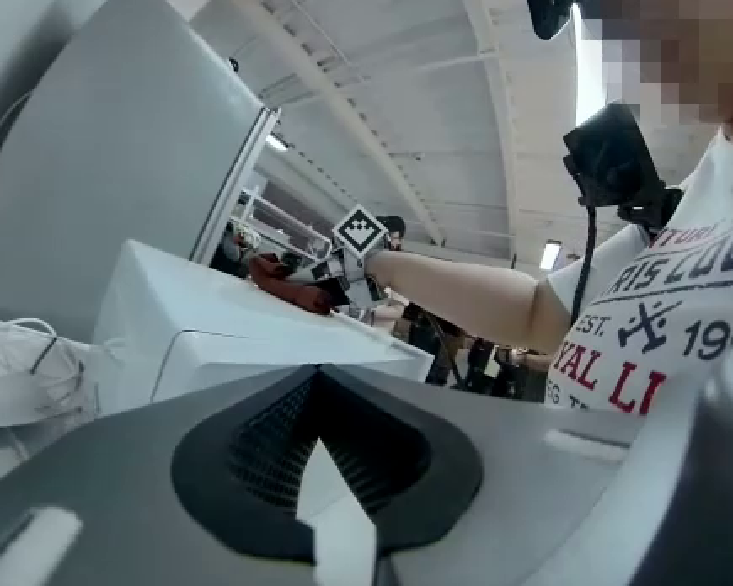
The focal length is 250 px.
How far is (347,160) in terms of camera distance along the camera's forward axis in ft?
11.43

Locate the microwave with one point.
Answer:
(208, 335)

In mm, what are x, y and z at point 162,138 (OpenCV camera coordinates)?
(-443, -332, 378)

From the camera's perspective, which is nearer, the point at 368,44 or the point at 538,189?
the point at 368,44

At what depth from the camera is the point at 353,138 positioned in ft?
9.50

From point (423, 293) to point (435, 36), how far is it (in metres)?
2.08

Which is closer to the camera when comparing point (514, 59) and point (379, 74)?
point (514, 59)

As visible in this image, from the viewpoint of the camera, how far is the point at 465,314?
1.220 feet

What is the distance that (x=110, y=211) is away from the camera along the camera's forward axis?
0.34 metres

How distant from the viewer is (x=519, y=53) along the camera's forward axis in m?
1.08

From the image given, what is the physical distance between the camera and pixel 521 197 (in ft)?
10.18

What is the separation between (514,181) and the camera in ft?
8.27

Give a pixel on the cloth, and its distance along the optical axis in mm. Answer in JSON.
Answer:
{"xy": [285, 290], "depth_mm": 413}

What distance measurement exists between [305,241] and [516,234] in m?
3.68

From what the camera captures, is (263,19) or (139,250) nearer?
(139,250)

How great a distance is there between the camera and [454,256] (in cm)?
497.8

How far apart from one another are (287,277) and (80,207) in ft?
1.49

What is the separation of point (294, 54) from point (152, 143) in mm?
2134

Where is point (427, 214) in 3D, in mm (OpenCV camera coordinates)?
(1125, -1377, 4473)
